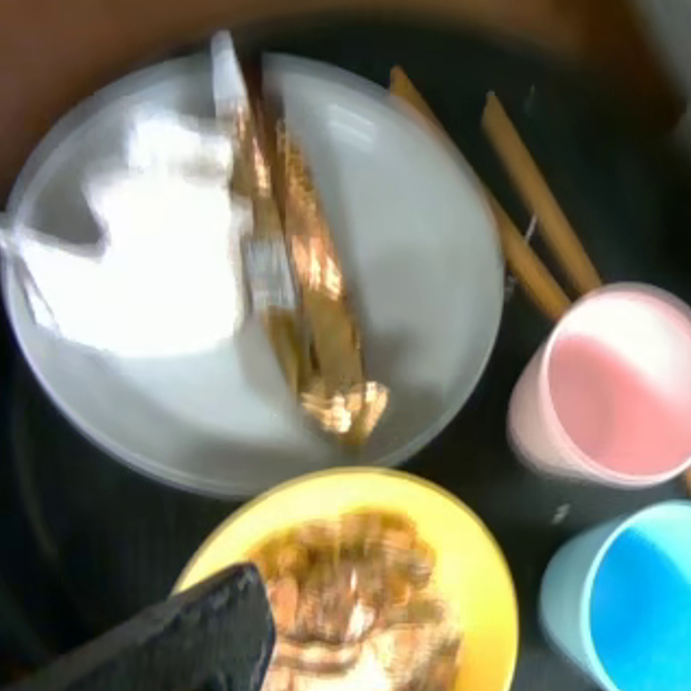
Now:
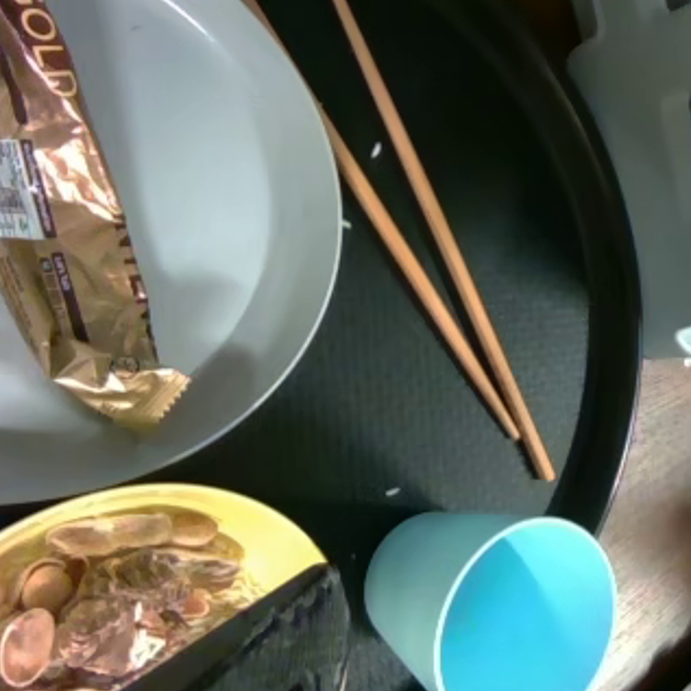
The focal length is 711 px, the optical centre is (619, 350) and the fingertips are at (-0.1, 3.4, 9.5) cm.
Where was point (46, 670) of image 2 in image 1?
[292, 627]
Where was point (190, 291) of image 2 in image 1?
[391, 344]
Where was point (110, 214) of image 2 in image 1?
[339, 291]
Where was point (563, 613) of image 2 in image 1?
out of view
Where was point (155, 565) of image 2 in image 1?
[367, 551]
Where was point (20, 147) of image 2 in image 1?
[284, 248]
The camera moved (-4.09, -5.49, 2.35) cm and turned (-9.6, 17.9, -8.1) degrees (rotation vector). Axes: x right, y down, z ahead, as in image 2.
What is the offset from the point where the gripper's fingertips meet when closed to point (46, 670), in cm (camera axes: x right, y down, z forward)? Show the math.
In image 1: (292, 627)
Lens distortion: small
With the camera's turn undone = (292, 627) rotated by (9.6, -17.9, 8.1) degrees = (-44, 470)
Disparity in y = 470 − 670 = -200 px
Pixels from centre = 470 − 350 = 120 px
Depth = (focal length × move down − pixels from centre × move ahead) / disparity = (711 × (-5.49) − 120 × 2.35) / (-200) = (-3903.39 − 282) / (-200) = -4185.39 / (-200) = 20.9 cm
Right of the camera ≈ -17.1 cm
Down from the camera ≈ 9.5 cm
Offset = (right, down, depth) − fingertips = (-17.1, 9.5, 20.9) − (-0.1, 3.4, 9.5) = (-17.0, 6.1, 11.4) cm
Is that point where the fingertips would close? no
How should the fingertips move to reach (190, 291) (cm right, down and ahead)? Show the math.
In image 1: (391, 344)
Lens distortion: small
With the camera's turn undone = (391, 344) rotated by (9.6, -17.9, 8.1) degrees = (113, 155)
Disparity in y = 155 − 291 = -136 px
Pixels from centre = 155 − 350 = -195 px
Depth = (focal length × move down − pixels from centre × move ahead) / disparity = (711 × (-5.49) − (-195) × 2.35) / (-136) = (-3903.39 − (-458.25)) / (-136) = -3445.14 / (-136) = 25.3 cm
Right of the camera ≈ -15.4 cm
Down from the camera ≈ -2.2 cm
Offset = (right, down, depth) − fingertips = (-15.4, -2.2, 25.3) − (-0.1, 3.4, 9.5) = (-15.3, -5.6, 15.8) cm
Is that point where the fingertips would close? no
